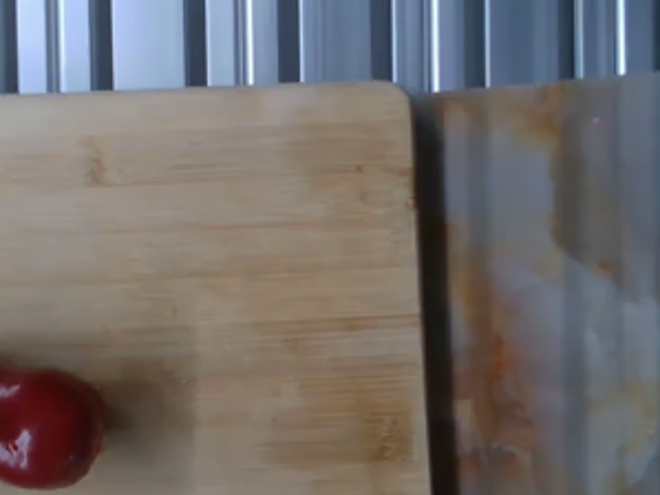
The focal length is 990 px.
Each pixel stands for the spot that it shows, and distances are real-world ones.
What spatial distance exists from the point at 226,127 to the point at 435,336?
0.409ft

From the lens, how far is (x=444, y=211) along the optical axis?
428 mm

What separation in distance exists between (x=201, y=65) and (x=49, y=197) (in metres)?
0.086

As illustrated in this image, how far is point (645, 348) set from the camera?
16.98 inches

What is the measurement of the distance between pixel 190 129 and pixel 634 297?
20.1 centimetres

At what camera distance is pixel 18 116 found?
40.7 centimetres

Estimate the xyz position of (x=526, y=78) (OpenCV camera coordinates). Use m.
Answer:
(0.084, -0.072, 0.435)

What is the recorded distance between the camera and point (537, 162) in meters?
0.432

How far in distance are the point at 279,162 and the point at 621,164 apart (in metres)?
0.148

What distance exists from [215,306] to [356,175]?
0.259ft

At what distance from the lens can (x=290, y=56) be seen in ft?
1.415

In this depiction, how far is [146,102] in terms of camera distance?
16.13 inches

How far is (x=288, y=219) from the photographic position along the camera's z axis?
410mm

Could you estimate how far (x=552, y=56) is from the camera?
436 mm

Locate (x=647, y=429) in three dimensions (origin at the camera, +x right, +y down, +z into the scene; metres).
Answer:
(0.136, 0.078, 0.430)

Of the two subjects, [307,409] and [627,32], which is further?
[627,32]

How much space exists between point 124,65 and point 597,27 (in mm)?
203

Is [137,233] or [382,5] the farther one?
[382,5]

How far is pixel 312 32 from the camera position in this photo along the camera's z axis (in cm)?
43.2

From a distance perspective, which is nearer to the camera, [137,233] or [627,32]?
[137,233]

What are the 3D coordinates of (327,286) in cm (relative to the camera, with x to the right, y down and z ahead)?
(-0.1, 1.6, 40.9)
